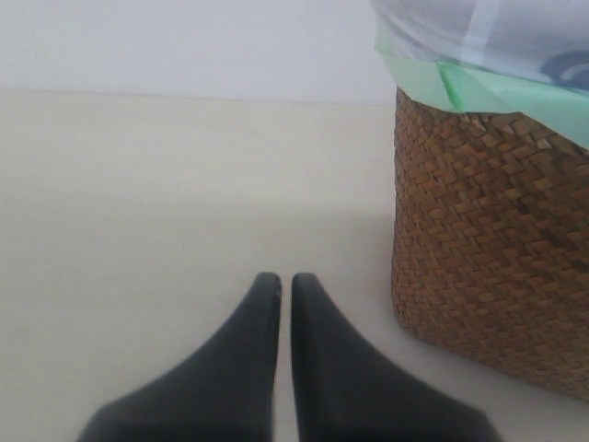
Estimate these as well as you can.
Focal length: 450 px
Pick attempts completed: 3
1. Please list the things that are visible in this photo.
The photo shows a brown woven basket with a plastic liner, a pale flat surface, and the dark fingers of a gripper.
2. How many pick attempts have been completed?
Three pick attempts have been completed.
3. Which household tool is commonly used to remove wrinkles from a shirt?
A clothes iron
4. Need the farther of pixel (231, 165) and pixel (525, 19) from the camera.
Pixel (231, 165).
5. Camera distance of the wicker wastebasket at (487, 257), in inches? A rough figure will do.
Approximately 9 in.
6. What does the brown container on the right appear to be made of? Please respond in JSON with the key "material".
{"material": "woven wicker"}
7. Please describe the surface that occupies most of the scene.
It is a plain, flat, pale beige surface.
